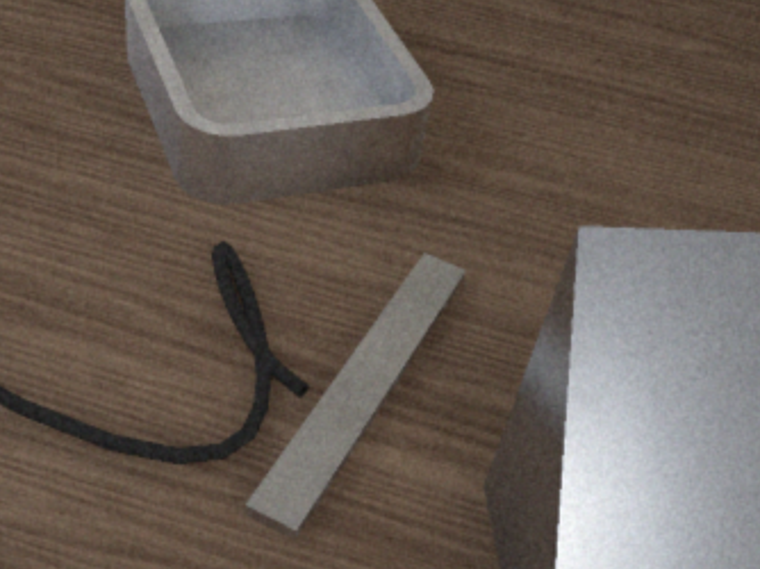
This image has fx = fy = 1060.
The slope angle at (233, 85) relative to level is 0°.
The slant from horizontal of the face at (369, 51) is 90°.
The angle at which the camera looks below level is 43°.
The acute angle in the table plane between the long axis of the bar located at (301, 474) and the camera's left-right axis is 64°.
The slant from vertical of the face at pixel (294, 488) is 90°.
